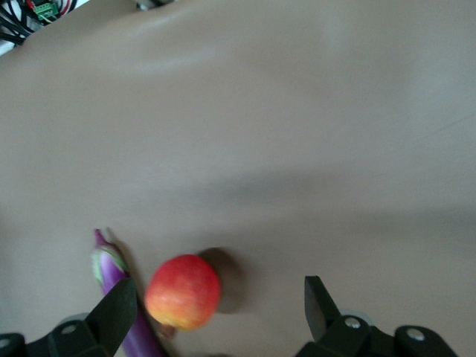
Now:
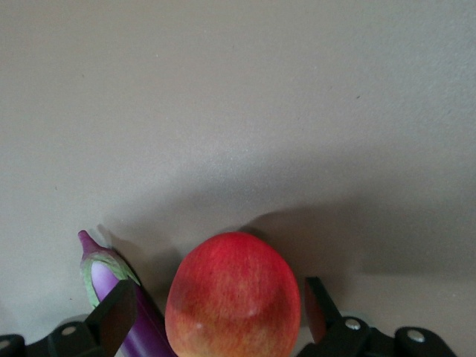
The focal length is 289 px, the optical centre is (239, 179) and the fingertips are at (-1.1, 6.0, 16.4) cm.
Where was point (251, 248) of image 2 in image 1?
[197, 266]
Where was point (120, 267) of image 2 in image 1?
[117, 257]
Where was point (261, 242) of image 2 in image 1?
[204, 262]
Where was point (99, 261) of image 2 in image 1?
[105, 251]
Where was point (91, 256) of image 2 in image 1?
[100, 247]
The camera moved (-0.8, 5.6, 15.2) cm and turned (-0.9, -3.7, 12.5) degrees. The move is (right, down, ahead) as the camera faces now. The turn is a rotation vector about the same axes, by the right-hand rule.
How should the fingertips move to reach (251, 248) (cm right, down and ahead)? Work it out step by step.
Match in image 1: (197, 266)
Lens distortion: small
Corrected for the turn = (197, 266) rotated by (0.9, 3.7, -12.5) degrees = (235, 266)
Shift in y = 266 − 248 = 18 px
Pixels from centre = 266 − 179 = 87 px
Depth = (focal length × move down − pixels from centre × move ahead) ÷ shift = (289 × 5.6 − 87 × 15.2) ÷ 18 = (1618.4 − 1322.4) ÷ 18 = 296 ÷ 18 = 16.4 cm
Right of the camera = (x − centre x) × depth ÷ focal length = (251 − 239) × 16.4 ÷ 289 = 0.7 cm
Down from the camera = (y − centre y) × depth ÷ focal length = (248 − 179) × 16.4 ÷ 289 = 3.9 cm
Offset = (right, down, depth) − fingertips = (0.7, 3.9, 16.4) − (-1.1, 6.0, 16.4) = (1.8, -2.1, 0.0) cm
Would the fingertips close on that exact spot? no
